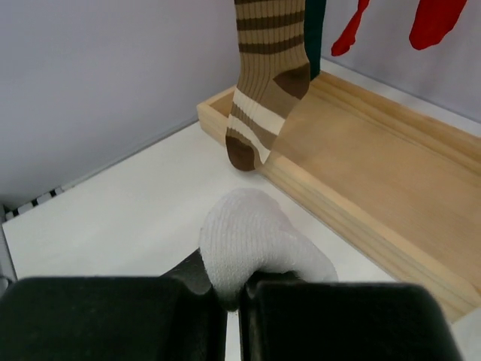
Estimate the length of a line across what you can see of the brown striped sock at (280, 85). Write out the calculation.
Actual size ≈ 8.1 cm
Endpoints: (237, 83), (308, 87)
Size in pixels = √((308 - 237)² + (87 - 83)²) = 71 px
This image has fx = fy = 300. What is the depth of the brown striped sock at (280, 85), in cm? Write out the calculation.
Distance = focal length × actual size / size in pixels = 300 × 8.1 / 71 = 34.2 cm
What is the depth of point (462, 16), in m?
0.473
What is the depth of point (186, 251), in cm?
37.6
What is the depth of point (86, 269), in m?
0.369
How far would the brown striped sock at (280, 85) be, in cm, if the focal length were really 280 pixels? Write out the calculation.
Distance = focal length × actual size / size in pixels = 280 × 8.1 / 71 = 31.9 cm
